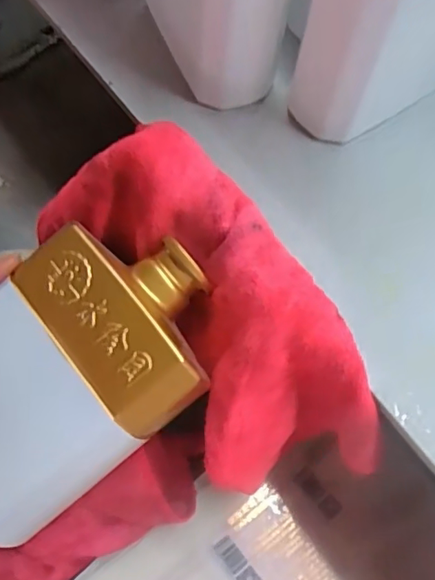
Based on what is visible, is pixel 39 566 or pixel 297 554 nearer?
pixel 39 566

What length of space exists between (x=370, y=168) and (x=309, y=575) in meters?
0.26

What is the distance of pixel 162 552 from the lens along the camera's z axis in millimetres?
326

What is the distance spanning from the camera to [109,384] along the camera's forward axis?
257 mm

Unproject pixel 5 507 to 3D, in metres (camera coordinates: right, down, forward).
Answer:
(-0.103, 0.106, 0.249)

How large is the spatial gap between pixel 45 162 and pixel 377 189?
30.1 cm

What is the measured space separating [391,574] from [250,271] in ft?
0.74

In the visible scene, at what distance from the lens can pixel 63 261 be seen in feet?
0.92

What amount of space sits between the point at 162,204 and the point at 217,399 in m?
0.11

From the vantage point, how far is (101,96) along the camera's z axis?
54.8cm

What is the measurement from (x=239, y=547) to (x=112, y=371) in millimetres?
163

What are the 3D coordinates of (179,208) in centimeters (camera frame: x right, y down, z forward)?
(-2.0, -3.9, 29.4)

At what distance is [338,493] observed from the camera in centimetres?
36.1

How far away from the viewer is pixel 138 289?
0.28 metres

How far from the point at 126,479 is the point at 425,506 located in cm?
20.0

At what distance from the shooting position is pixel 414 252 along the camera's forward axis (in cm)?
35.3

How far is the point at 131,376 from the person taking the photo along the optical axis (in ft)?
0.84

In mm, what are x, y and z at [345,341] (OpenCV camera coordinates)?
(62, 27, 271)

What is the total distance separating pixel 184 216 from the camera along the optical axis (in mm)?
295
